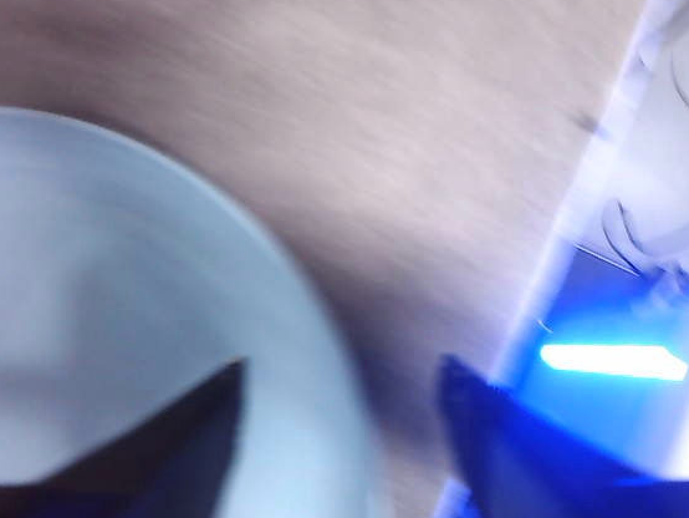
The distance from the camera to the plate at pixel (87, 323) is seventeen centimetres.
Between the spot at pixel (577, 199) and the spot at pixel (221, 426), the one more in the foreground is the spot at pixel (221, 426).
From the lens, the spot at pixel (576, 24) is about sixteen centimetres away.
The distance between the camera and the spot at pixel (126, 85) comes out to seventeen centimetres.
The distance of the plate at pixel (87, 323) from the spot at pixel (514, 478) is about thirteen centimetres.
